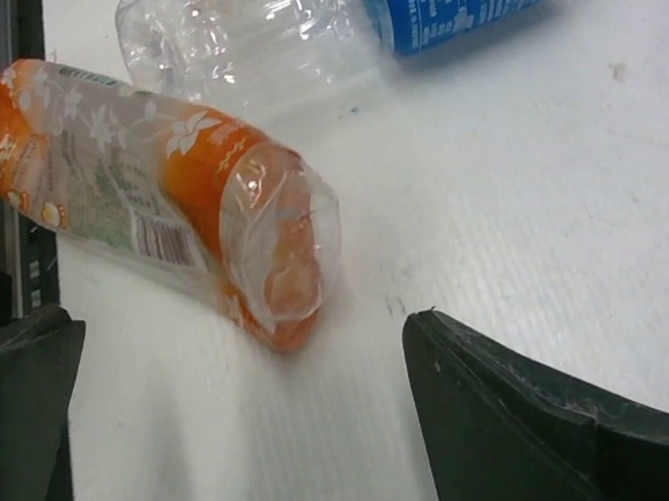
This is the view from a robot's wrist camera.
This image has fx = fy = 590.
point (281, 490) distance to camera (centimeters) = 20.0
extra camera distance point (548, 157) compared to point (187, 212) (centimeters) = 5.8
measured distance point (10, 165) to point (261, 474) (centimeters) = 16.6
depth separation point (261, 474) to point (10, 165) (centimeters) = 3.4
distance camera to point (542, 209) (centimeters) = 21.8
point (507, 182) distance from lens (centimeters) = 22.4
